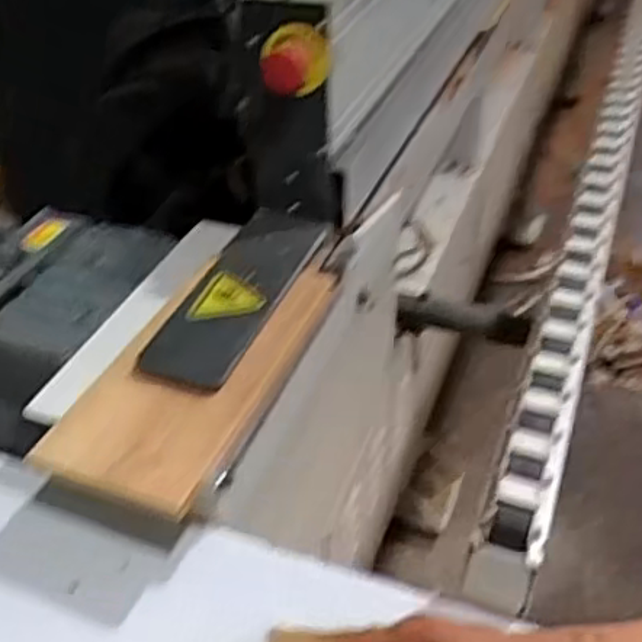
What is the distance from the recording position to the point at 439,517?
1.735m

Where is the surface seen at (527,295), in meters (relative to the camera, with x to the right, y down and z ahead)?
(0.624, -0.077, 2.549)

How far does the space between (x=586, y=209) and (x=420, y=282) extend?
457mm

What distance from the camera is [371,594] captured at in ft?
2.068

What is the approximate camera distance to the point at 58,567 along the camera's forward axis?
0.635 metres

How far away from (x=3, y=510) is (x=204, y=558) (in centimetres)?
18.8

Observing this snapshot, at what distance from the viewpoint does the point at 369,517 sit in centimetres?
140.6

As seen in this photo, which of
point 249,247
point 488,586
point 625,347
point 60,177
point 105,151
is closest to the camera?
point 488,586

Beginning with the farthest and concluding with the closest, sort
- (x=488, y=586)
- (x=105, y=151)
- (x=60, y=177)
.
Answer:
(x=60, y=177)
(x=105, y=151)
(x=488, y=586)

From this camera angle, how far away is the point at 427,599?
624 millimetres

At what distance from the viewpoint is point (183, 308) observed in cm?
72.5

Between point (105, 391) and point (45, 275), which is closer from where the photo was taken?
point (105, 391)

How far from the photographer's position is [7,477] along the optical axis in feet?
2.336

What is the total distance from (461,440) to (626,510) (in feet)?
1.476

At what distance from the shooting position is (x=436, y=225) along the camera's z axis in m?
1.728

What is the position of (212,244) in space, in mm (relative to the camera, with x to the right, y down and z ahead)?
(-118, -83, 890)

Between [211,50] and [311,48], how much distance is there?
0.695ft

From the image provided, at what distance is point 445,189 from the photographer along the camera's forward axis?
5.532ft

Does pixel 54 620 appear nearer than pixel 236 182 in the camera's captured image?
Yes

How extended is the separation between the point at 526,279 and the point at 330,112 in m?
1.953

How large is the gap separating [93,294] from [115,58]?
317 mm

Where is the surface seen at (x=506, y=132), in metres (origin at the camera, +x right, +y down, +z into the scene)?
(0.449, -0.458, 2.047)

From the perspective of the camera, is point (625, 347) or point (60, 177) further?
point (625, 347)
